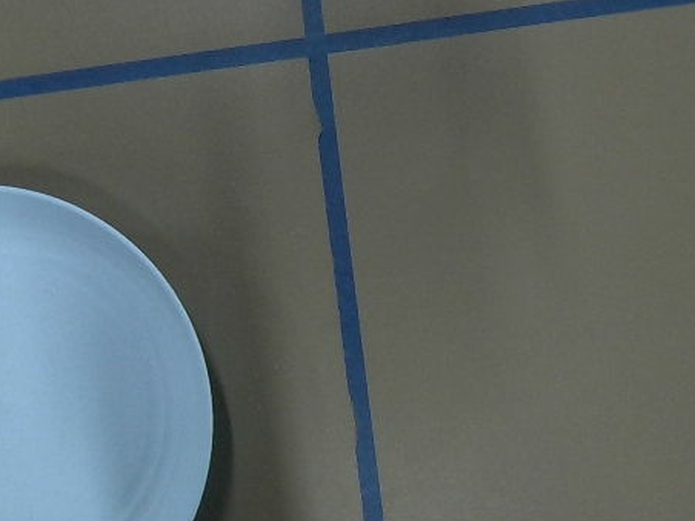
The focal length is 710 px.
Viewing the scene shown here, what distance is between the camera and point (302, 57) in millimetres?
366

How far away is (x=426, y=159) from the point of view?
14.30 inches

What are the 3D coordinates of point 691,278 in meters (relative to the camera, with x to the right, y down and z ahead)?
(0.173, 0.009, 0.358)

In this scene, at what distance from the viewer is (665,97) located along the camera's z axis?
0.36 meters

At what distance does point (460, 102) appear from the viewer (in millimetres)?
363

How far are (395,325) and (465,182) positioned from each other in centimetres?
8.1

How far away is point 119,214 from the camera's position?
371mm

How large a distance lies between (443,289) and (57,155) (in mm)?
212

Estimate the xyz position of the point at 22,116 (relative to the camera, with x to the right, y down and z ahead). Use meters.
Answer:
(-0.170, -0.076, 0.372)

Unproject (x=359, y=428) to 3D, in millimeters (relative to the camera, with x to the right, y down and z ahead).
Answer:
(6, 86, 363)

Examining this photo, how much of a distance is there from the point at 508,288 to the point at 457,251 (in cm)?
3.2

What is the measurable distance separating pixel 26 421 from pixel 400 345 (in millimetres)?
198

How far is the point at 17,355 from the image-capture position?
14.52 inches

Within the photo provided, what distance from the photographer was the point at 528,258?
361 millimetres

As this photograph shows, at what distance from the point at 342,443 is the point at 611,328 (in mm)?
149

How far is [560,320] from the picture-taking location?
0.36m

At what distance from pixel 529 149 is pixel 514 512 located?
185 mm

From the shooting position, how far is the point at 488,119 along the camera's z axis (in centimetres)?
36.2
